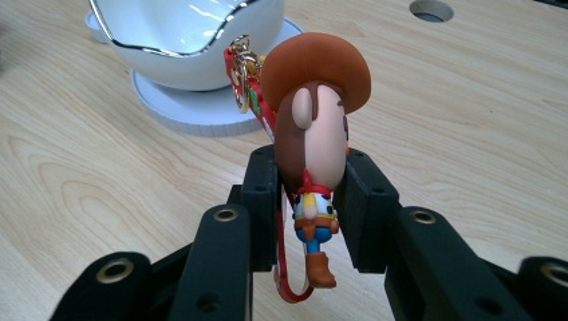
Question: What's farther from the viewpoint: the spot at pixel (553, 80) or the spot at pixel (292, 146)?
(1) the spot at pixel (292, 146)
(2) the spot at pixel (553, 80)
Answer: 2

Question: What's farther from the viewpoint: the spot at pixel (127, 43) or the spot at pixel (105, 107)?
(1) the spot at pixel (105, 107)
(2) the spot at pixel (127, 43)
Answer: 1

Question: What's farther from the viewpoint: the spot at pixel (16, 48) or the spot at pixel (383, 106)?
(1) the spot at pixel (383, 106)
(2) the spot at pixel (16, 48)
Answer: 2

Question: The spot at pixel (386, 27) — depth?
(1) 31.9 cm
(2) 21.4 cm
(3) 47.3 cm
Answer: 1

